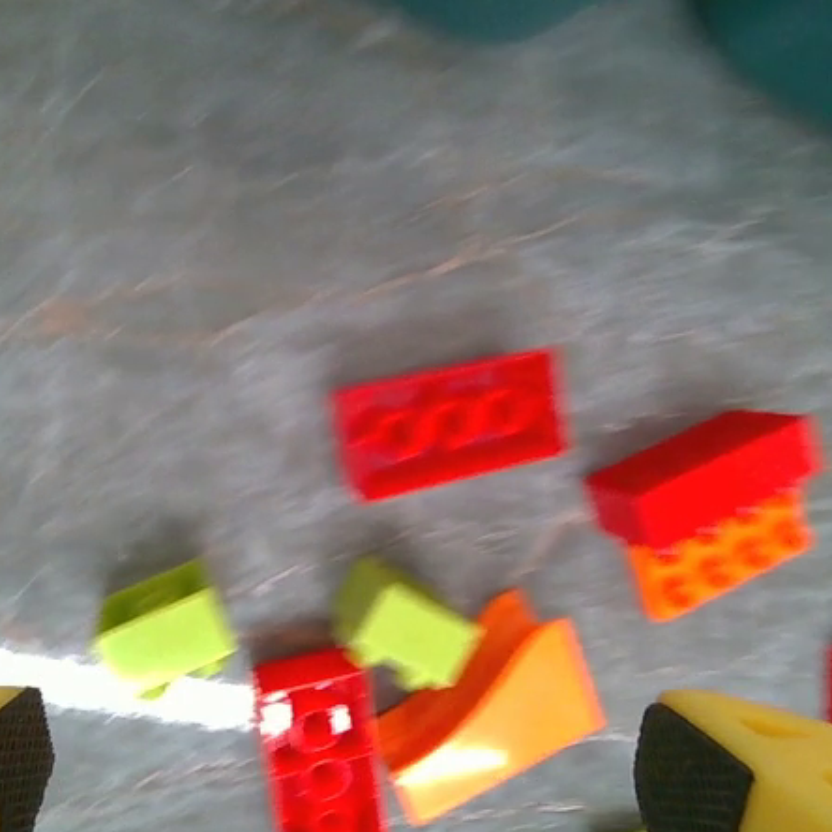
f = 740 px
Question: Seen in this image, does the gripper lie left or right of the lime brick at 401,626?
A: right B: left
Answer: B

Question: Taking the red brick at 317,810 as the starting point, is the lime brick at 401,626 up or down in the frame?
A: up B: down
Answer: A

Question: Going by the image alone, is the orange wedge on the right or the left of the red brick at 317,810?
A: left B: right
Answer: B

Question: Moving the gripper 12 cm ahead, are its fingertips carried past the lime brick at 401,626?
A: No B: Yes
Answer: B

